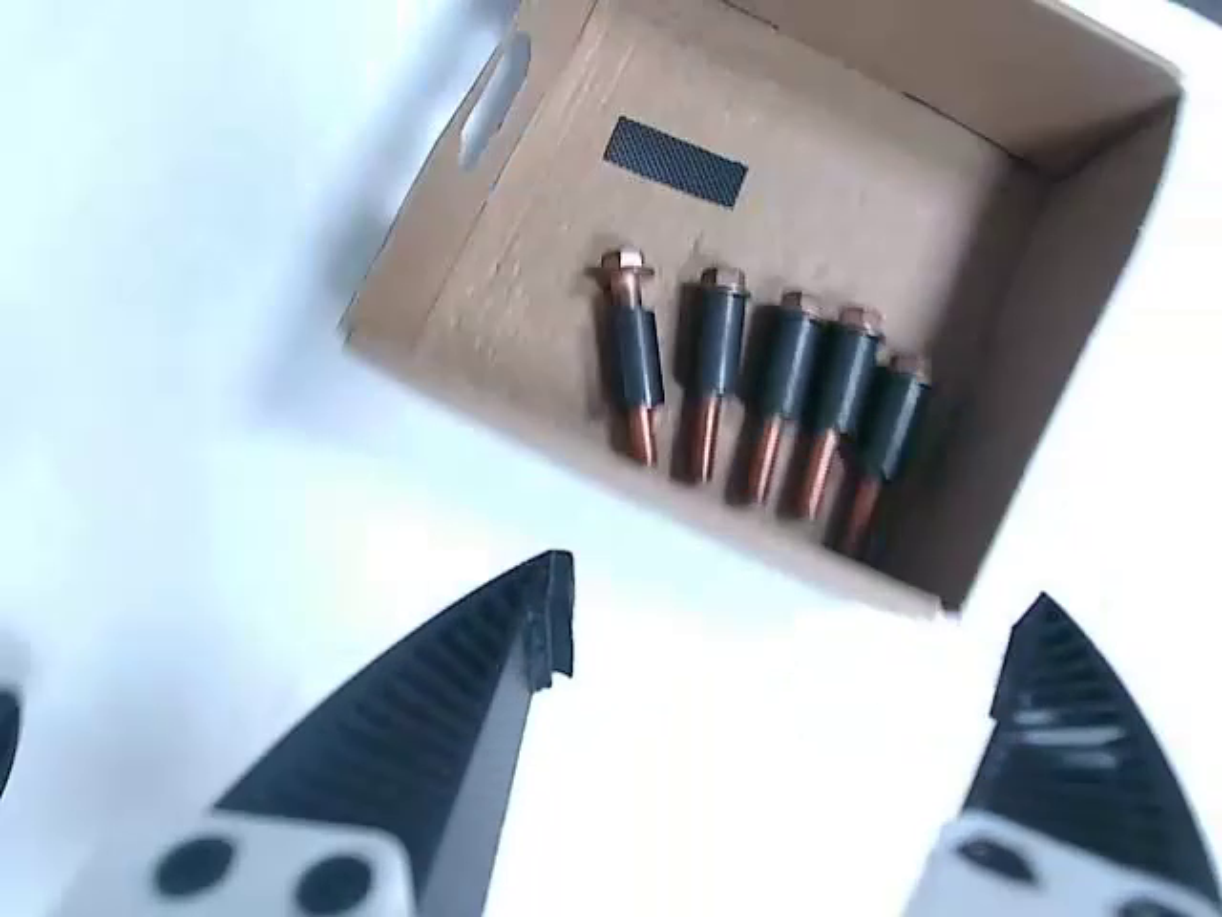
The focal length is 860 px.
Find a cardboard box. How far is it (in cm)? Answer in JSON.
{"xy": [951, 157], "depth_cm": 30.9}
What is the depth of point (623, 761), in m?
0.285
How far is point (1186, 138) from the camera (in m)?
0.320
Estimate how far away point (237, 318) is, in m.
0.286
